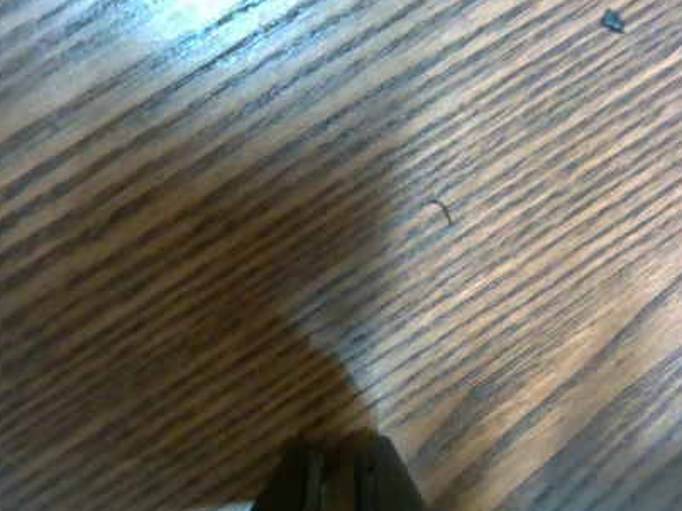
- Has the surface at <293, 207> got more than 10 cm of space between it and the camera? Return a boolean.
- false
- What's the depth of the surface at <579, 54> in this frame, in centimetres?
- That's 9.1 cm.
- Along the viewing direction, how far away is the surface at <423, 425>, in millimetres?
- Somewhere near 99 mm.
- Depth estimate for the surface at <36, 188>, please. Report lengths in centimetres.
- 7.6 cm or so.
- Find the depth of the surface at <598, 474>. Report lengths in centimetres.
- About 11.2 cm from the camera.
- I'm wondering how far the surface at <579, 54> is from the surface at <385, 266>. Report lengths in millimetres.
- approx 47 mm
